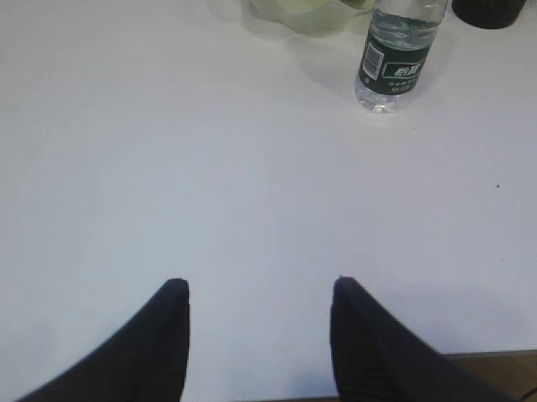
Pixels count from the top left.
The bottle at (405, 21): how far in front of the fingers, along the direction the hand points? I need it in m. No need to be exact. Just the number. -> 0.30
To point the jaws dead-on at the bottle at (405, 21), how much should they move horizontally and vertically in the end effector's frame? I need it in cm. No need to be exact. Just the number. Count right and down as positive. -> (13, -8)
